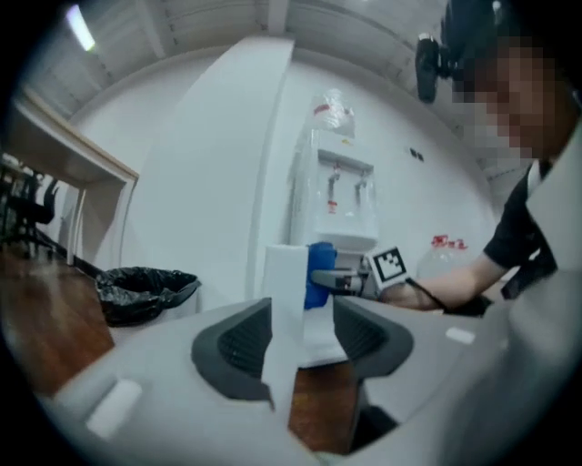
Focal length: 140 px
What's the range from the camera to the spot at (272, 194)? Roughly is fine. about 677 mm
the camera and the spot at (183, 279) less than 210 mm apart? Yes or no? no
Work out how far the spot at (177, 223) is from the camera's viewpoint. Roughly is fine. about 363 mm
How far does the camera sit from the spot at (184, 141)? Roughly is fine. about 400 mm
